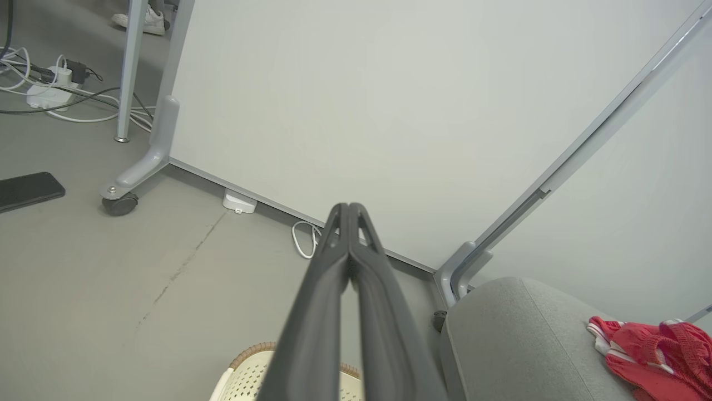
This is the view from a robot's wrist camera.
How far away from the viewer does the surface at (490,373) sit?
Somewhere near 53.5 centimeters.
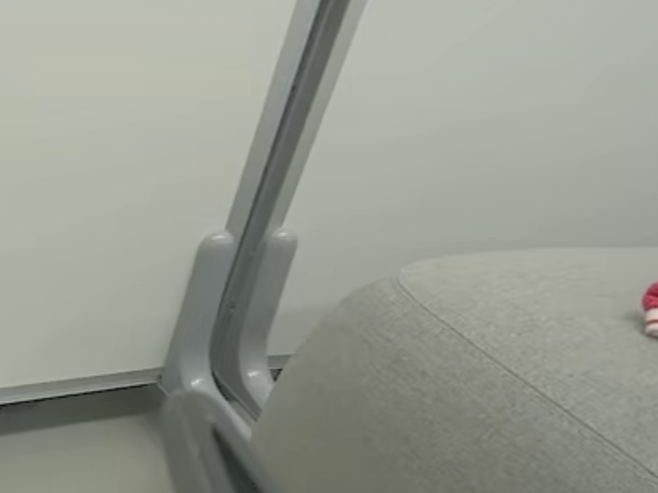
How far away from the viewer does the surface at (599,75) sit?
Somewhere near 109.4 centimeters.
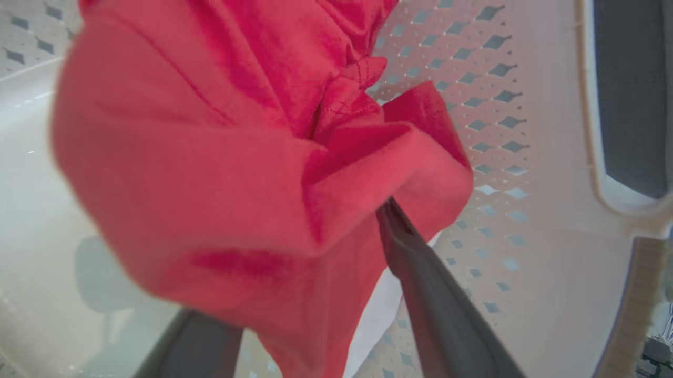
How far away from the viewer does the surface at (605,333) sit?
Somewhere near 9.8 centimeters.
